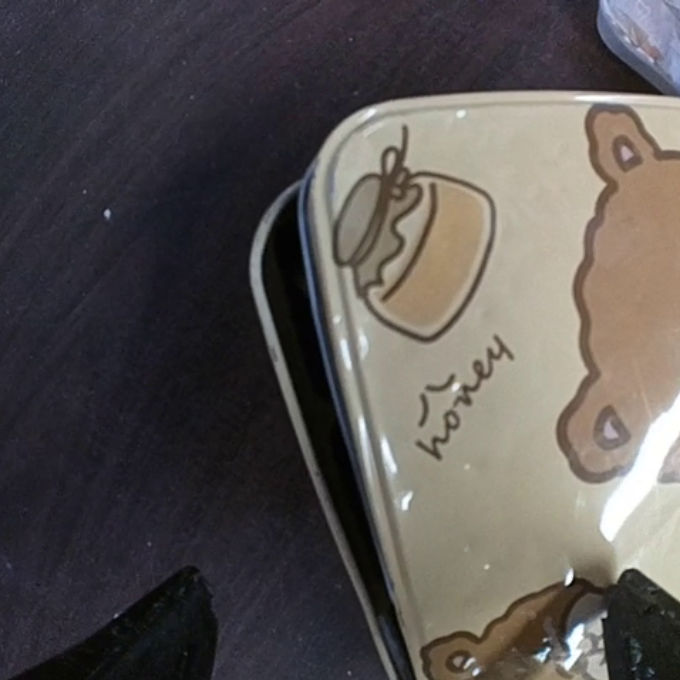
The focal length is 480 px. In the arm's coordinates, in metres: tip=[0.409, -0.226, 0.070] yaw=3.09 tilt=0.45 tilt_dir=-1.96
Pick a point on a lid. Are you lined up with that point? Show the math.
Lid: at (583, 298)
Spot straight below the gripper: (409, 604)
Gap right in the image ≈ 0.033 m
Gap up in the image ≈ 0.065 m
Image right, in the arm's axes = (cos(yaw), sin(yaw)) = (cos(3.09), sin(3.09)) = (-0.999, 0.052)
Image up, in the arm's axes = (-sin(yaw), cos(yaw)) = (-0.052, -0.999)
Move = gap right * image right + gap up * image up = 0.033 * (-0.999, 0.052) + 0.065 * (-0.052, -0.999) = (-0.036, -0.063) m
Goal = tip + move = (0.409, -0.226) + (-0.036, -0.063) = (0.373, -0.289) m
Length of the move = sqrt((-0.036)^2 + (-0.063)^2) = 0.073 m
Lined up (within 0.02 m)? 0.073 >= 0.02, so no
